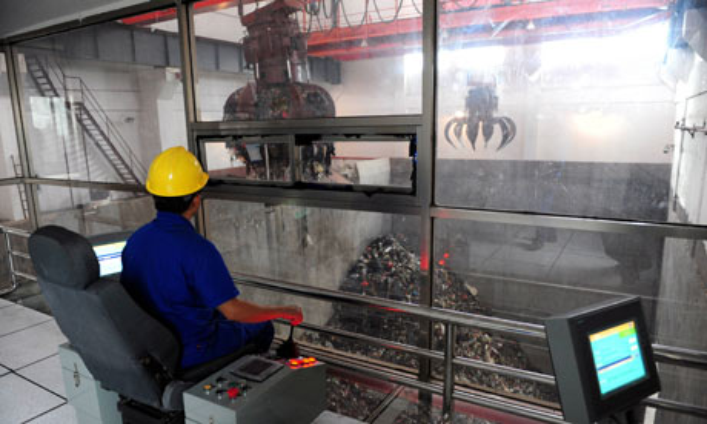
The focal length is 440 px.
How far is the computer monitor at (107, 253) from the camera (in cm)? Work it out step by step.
Opposite edges: (109, 233), (109, 276)
Actual span ≈ 22.9 cm
Span in the image = 276 − 233 = 43 px
Depth = focal length × actual span ÷ span in the image = 440 × 22.9 ÷ 43 = 234.3 cm
